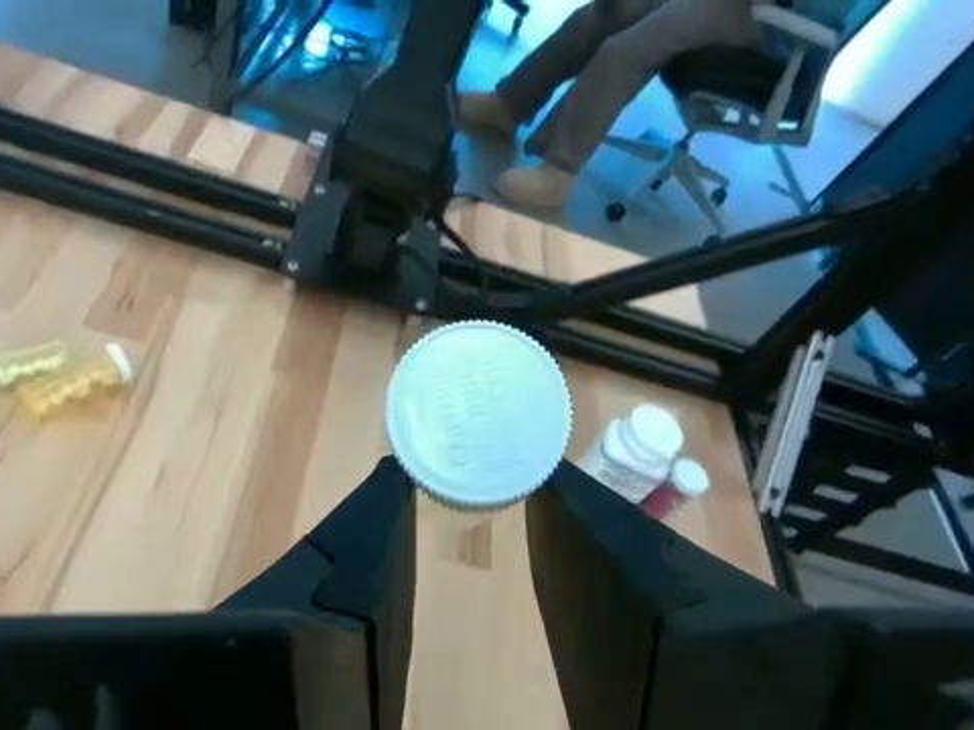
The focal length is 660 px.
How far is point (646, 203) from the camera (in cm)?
245.9
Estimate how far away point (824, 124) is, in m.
3.435
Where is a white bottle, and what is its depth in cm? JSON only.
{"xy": [632, 455], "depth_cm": 44.1}
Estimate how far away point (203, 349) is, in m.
0.472
